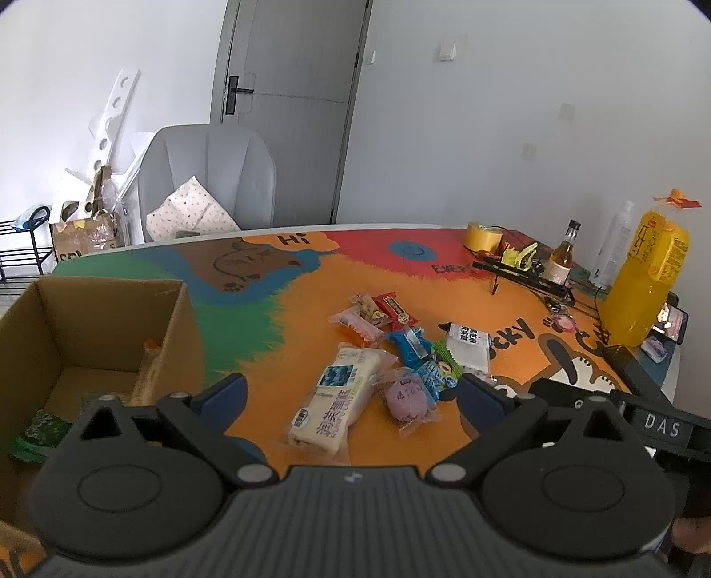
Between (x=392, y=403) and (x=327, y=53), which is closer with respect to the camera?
(x=392, y=403)

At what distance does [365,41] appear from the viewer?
1.63m

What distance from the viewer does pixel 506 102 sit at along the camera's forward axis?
3.056 ft

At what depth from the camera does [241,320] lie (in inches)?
14.33

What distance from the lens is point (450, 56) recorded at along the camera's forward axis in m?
1.09

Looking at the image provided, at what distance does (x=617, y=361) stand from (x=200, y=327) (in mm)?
580

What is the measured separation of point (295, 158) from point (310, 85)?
489mm

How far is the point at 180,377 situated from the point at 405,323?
25.5 centimetres

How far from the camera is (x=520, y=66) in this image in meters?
0.83

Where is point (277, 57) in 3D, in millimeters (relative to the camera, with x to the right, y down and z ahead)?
(-433, -1390, 1512)

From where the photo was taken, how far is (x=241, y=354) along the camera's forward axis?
1.041ft

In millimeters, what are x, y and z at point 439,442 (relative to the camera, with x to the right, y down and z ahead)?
(76, 125, 260)

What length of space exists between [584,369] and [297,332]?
0.39 metres

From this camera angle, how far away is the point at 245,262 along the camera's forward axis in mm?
479

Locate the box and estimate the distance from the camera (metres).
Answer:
(89, 311), 0.213 metres

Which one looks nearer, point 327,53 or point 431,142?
point 431,142

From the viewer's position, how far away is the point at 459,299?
19.08 inches

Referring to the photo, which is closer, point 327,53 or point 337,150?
point 327,53
